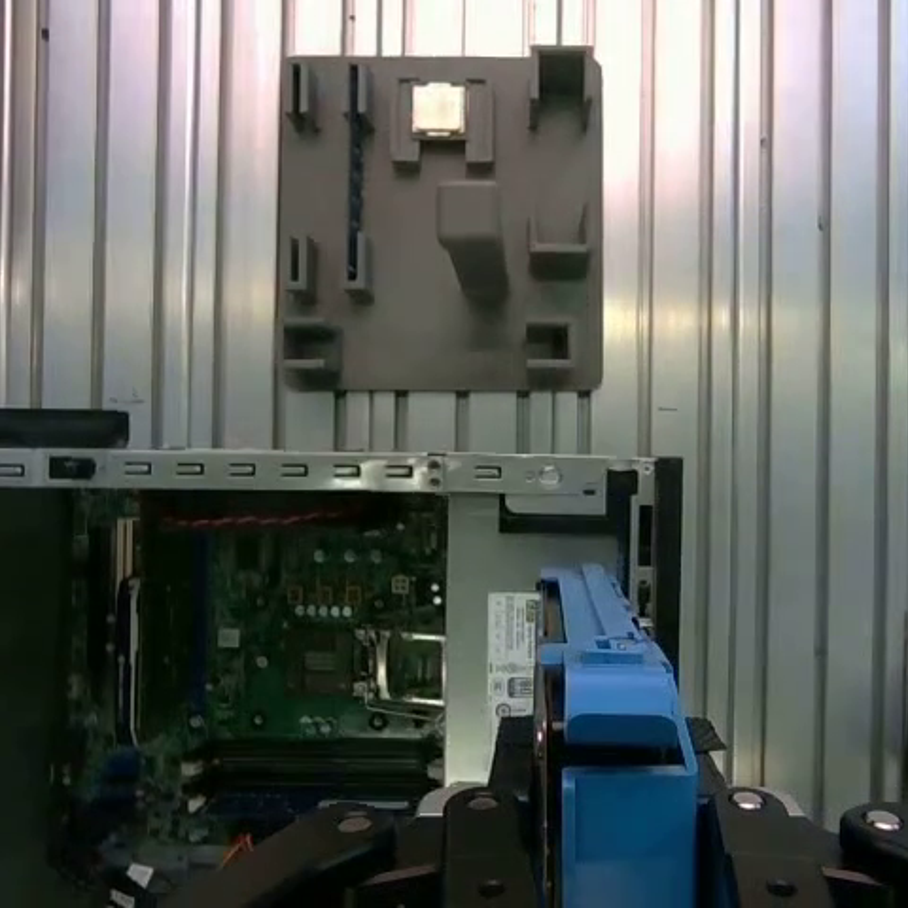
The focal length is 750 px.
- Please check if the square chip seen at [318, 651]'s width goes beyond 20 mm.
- Yes
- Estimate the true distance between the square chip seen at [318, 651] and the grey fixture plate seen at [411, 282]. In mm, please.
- About 242 mm.
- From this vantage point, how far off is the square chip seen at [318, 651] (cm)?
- Around 47.0 cm.
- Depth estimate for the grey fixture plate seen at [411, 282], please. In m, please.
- Around 0.484 m.
